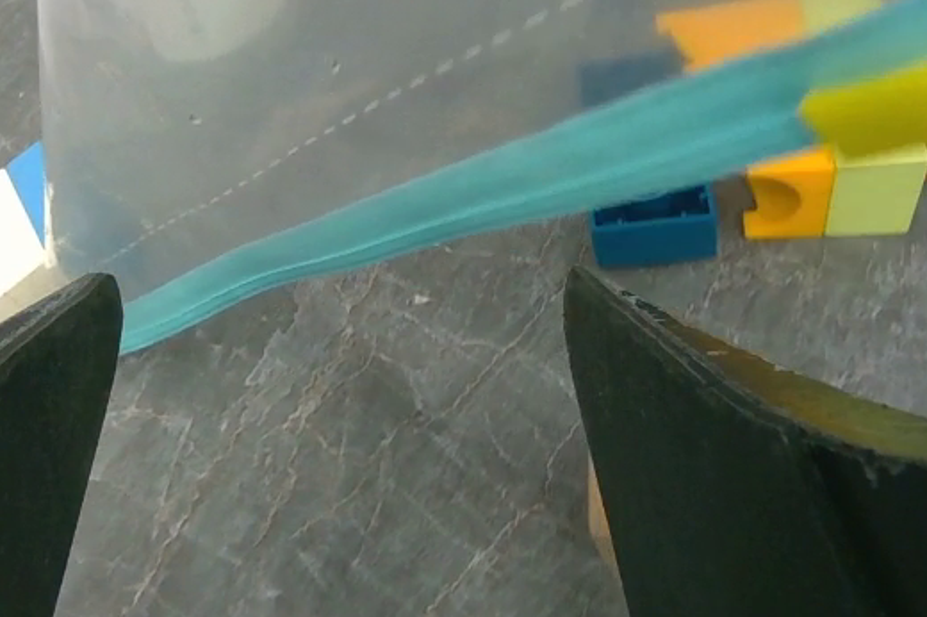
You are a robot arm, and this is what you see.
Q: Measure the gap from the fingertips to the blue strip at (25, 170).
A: Approx. 0.197 meters
